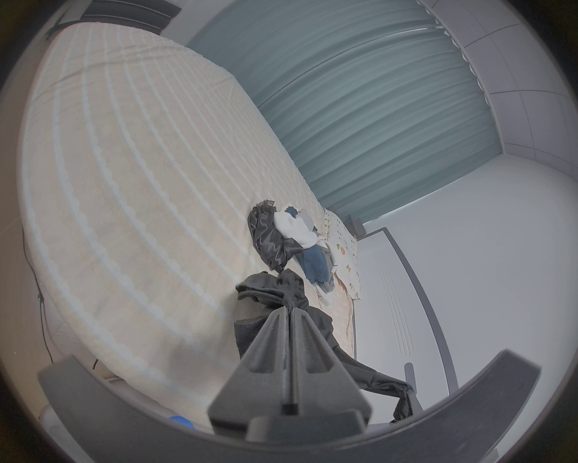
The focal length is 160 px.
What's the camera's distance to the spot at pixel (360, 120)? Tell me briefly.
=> Depth: 1.23 meters.
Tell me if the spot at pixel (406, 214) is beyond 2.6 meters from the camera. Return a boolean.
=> False
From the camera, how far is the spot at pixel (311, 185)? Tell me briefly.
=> About 1.65 meters.
